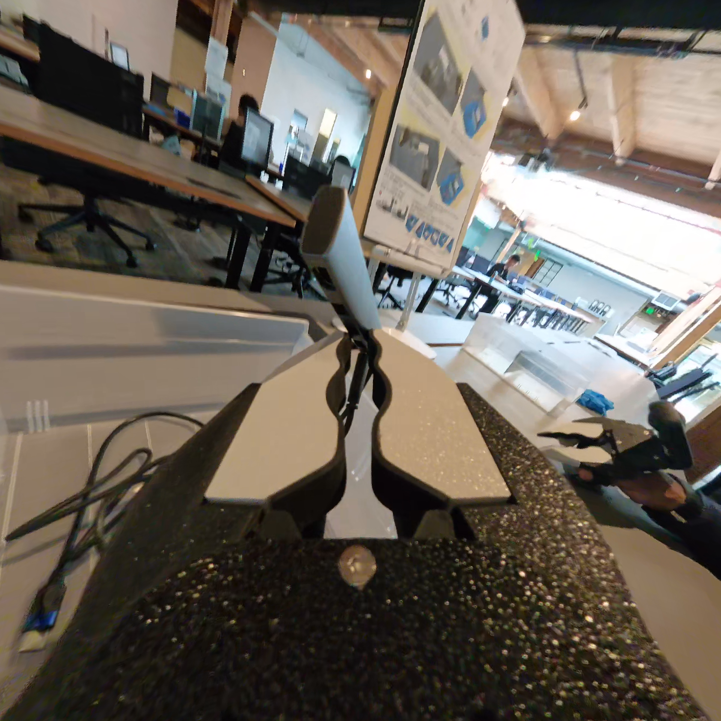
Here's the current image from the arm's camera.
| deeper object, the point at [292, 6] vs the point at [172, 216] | the point at [292, 6] |
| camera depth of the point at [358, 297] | 11 centimeters |
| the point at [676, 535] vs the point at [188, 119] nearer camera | the point at [676, 535] |
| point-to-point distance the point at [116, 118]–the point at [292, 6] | 339 centimeters |
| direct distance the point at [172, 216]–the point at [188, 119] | 112 centimeters |
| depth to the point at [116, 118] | 196 centimeters |
